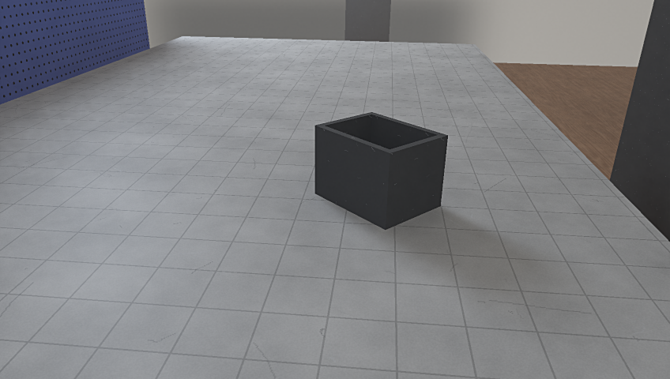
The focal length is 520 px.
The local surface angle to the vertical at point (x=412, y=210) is 0 deg.
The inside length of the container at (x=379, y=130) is 6.2 centimetres.
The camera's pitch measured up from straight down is 66 deg.
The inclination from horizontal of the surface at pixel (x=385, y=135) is 90 deg.
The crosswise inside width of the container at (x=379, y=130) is 4.5 centimetres.
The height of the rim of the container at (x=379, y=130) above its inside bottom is 4.7 centimetres.
